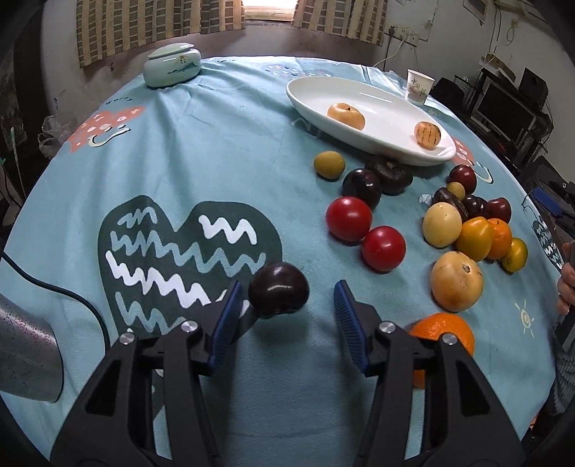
Compared to pixel <131, 269>, how much farther from the lens is the lidded green ceramic jar located at <173, 68> in cm? Leave out the unit.
=> 20.0
Depth to the white oval plate located at <374, 128>, please. I need it in cm. Leave out the unit.
=> 26.8
How far apart, point to point, are the dark plum located at <279, 289> and the yellow-orange fruit located at <346, 115> in cm? Leave out the unit.
=> 19.8
Depth estimate for the striped melon-like fruit located at <427, 134>, please. I need it in cm. Leave out the unit.
=> 23.9
What is the direct line distance between the white oval plate located at <374, 128> and the striped melon-like fruit located at <427, 134> in cm? Leave out the unit.
=> 7.7
From the camera, how far is the dark plum located at <279, 289> in cm? Leave out the unit.
=> 10.0
